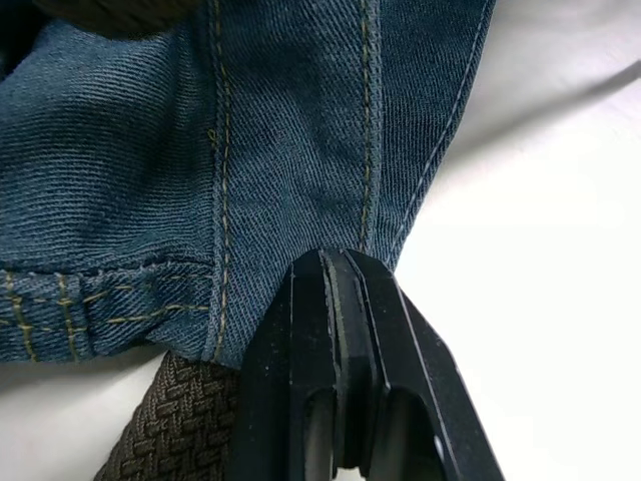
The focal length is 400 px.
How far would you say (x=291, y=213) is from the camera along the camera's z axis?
9.8 cm

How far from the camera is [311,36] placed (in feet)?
0.288

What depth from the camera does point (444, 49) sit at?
0.120 metres

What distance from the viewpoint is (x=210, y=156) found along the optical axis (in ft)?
0.320

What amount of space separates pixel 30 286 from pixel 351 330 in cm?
5.9

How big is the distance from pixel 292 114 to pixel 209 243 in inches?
1.44

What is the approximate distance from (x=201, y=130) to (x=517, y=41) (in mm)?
112

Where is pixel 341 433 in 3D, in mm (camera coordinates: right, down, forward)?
(3, 30, 61)

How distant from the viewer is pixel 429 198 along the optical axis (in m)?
0.115

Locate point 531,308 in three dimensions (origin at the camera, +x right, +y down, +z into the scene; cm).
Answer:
(6.0, 2.0, 11.1)

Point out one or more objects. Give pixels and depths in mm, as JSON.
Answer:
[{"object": "shorts", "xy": [250, 131], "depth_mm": 97}]

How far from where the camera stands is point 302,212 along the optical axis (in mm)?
99

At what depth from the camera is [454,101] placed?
0.119 meters

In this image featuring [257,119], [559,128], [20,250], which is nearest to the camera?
[20,250]

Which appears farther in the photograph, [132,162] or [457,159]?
[457,159]

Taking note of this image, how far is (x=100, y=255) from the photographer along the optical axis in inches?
3.11

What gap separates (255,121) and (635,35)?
0.146 meters

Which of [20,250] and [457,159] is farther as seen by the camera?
[457,159]
